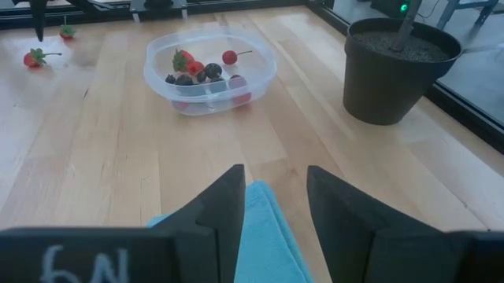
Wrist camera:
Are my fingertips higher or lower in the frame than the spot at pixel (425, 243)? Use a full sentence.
The fingertips are higher in the frame.
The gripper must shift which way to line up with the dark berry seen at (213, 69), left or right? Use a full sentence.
Relative to the end effector, the dark berry seen at (213, 69) falls on the left.
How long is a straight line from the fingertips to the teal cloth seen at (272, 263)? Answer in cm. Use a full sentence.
Distance from the claw tips to the teal cloth seen at (272, 263) is estimated at 9.9 cm.
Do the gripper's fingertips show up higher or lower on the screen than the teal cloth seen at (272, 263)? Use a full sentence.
The gripper's fingertips are higher in the 2D image.
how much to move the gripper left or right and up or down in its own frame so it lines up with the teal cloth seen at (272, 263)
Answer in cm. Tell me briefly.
Shift 0.3 cm right and 8.9 cm down.
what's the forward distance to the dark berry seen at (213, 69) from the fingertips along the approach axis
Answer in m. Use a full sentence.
Looking down the gripper's axis, the fingertips are behind the dark berry seen at (213, 69) by 0.290 m.
